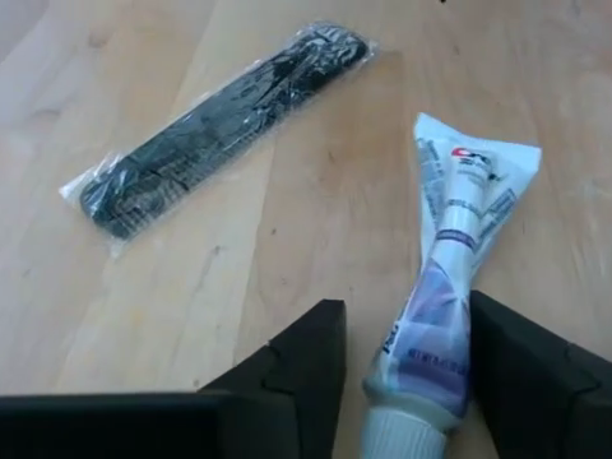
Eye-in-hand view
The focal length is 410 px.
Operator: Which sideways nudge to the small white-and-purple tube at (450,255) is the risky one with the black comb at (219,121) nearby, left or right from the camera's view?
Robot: left
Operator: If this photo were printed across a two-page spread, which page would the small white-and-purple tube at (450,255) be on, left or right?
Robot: right
